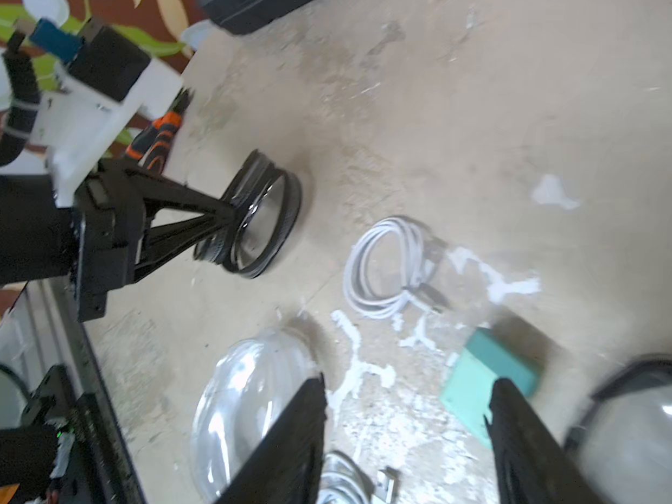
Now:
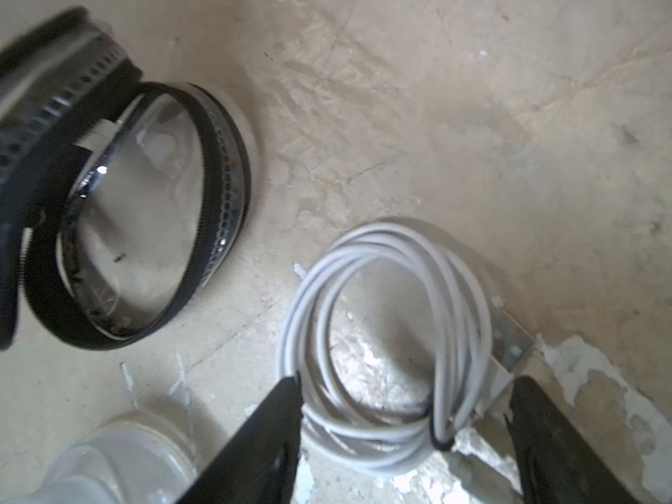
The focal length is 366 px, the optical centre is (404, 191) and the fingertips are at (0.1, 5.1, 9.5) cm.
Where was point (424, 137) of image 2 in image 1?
[401, 184]
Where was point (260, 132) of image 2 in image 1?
[338, 195]
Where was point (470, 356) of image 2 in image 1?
[414, 253]
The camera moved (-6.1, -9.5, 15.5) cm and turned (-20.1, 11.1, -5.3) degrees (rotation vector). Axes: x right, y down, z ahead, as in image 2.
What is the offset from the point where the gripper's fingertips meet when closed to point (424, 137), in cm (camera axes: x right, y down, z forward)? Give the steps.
Match in image 1: (401, 184)
Lens distortion: small
With the camera's turn undone = (401, 184) rotated by (20.1, -11.1, 5.3) degrees = (333, 43)
Parallax in y = 43 - 137 = -94 px
Pixels from centre = 43 - 191 = -148 px
Depth = (focal length * move down - pixels from centre * move ahead) / parallax = (366 * (-9.5) - (-148) * 15.5) / (-94) = (-3477 - (-2294)) / (-94) = -1183 / (-94) = 12.6 cm
Right of the camera ~ 0.7 cm
Down from the camera ~ -1.7 cm
Offset = (right, down, depth) - fingertips = (0.7, -1.7, 12.6) - (0.1, 5.1, 9.5) = (0.6, -6.8, 3.1) cm
Is that point where the fingertips would close? no
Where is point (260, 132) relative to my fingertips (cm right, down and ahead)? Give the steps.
Match in image 1: (338, 195)
Lens distortion: small
With the camera's turn undone = (338, 195) rotated by (20.1, -11.1, 5.3) degrees = (260, 47)
Parallax in y = 47 - 132 = -85 px
Pixels from centre = 47 - 191 = -144 px
Depth = (focal length * move down - pixels from centre * move ahead) / parallax = (366 * (-9.5) - (-144) * 15.5) / (-85) = (-3477 - (-2232)) / (-85) = -1245 / (-85) = 14.6 cm
Right of the camera ~ -5.8 cm
Down from the camera ~ -2.2 cm
Offset = (right, down, depth) - fingertips = (-5.8, -2.2, 14.6) - (0.1, 5.1, 9.5) = (-5.9, -7.3, 5.1) cm
Is that point where the fingertips would close? no
